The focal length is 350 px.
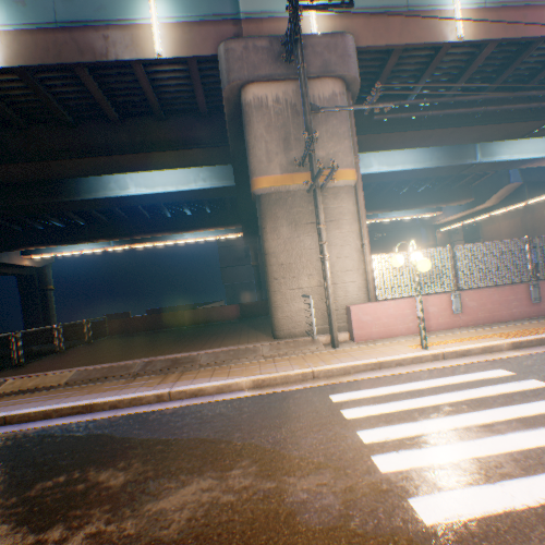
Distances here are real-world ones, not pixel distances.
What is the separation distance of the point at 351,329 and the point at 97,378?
21.3 feet

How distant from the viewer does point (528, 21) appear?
1230cm

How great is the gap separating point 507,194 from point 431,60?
22.6 metres

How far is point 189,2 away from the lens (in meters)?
11.6

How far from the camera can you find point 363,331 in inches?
360

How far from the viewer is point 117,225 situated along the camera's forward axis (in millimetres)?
30830

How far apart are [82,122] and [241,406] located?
13965 mm

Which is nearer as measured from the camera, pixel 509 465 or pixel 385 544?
pixel 385 544

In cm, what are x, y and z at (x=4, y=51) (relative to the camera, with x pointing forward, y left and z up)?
(1118, 806, 663)

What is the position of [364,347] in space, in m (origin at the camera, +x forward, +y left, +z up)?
(8.54, -2.31, -1.88)

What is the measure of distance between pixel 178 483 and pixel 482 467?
307 centimetres

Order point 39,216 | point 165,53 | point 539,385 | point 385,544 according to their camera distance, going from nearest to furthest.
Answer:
1. point 385,544
2. point 539,385
3. point 165,53
4. point 39,216

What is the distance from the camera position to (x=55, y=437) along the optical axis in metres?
5.56

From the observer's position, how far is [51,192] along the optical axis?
64.7ft

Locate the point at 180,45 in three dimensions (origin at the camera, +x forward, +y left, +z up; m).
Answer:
(11.52, 2.89, 7.15)

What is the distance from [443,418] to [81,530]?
4154mm

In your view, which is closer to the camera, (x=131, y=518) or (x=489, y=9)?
(x=131, y=518)

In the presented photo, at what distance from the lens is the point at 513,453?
3.32 m

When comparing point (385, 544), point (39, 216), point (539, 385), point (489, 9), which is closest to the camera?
point (385, 544)

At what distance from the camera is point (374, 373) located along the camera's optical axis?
6.79 meters

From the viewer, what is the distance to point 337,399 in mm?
5599

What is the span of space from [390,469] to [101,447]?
394 centimetres

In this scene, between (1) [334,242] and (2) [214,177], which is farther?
(2) [214,177]
